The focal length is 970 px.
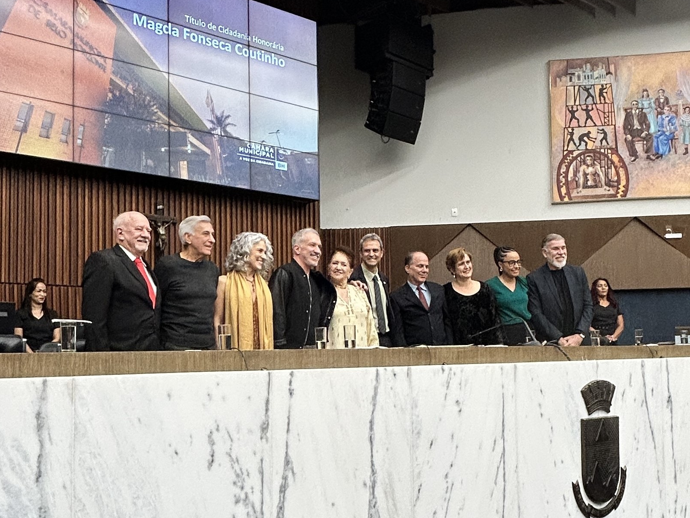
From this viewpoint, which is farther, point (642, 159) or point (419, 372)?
point (642, 159)

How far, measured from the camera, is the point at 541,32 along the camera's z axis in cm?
1037

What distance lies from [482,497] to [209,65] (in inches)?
240

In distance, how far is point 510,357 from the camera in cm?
314

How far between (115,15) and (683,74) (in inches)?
225

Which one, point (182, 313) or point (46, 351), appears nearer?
point (46, 351)

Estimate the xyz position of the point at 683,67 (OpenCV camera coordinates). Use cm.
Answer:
(346, -195, 987)

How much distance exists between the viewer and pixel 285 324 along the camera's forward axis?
4.34 metres

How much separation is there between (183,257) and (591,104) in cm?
702

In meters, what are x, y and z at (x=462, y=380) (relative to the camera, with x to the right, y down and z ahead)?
(0.35, 0.36, 2.89)

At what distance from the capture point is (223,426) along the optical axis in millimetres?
2267

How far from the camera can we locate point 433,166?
10465 mm

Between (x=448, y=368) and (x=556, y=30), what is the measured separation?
8.19 metres

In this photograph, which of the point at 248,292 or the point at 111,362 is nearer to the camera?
the point at 111,362

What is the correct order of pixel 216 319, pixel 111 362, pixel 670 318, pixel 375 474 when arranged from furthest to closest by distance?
1. pixel 670 318
2. pixel 216 319
3. pixel 375 474
4. pixel 111 362

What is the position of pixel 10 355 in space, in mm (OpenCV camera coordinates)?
(-673, 194, 1954)

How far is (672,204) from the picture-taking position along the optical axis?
32.3 ft

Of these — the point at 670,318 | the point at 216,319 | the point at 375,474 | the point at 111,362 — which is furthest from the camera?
the point at 670,318

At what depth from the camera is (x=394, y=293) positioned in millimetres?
5033

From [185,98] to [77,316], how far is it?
6.57 ft

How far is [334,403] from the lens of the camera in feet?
8.30

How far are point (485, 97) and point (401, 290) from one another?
591 cm

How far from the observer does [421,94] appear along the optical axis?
1008cm
